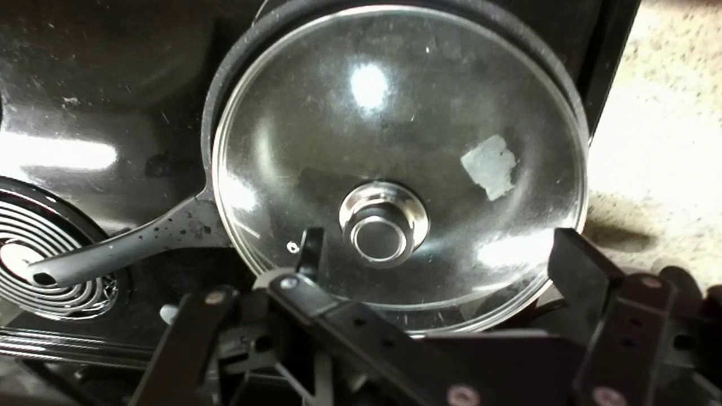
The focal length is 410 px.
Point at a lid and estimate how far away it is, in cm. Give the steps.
Location: (399, 137)
Endpoints: (230, 95), (572, 227)
Apparent size = √((572 − 230)² + (227 − 95)²) = 367 px
Physical size ≈ 24.8 cm
Depth = focal length × physical size / apparent size = 410 × 24.8 / 367 = 27.7 cm
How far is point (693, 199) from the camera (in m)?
0.411
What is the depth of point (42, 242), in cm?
47.8
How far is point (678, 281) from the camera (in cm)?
41.4
